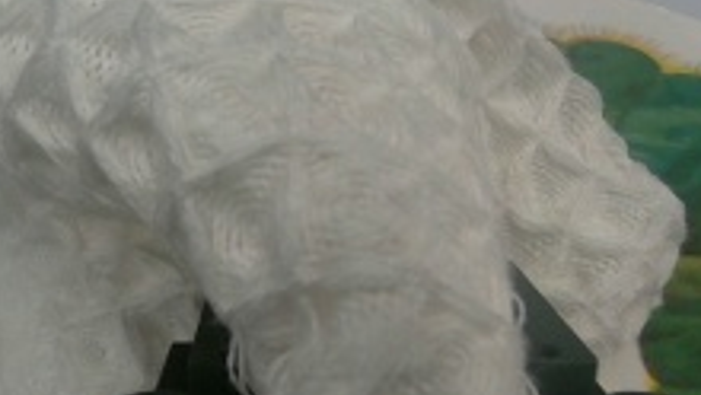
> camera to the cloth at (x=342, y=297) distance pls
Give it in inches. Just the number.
2.8
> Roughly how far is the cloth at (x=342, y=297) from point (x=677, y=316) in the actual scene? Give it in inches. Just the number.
2.7
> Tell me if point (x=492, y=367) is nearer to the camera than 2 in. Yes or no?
No
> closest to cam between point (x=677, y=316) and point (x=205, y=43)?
point (x=205, y=43)
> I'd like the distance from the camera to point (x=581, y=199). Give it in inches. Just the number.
4.3
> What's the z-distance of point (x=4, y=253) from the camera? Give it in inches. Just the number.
4.1
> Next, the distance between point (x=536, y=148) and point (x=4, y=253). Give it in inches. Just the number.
3.4
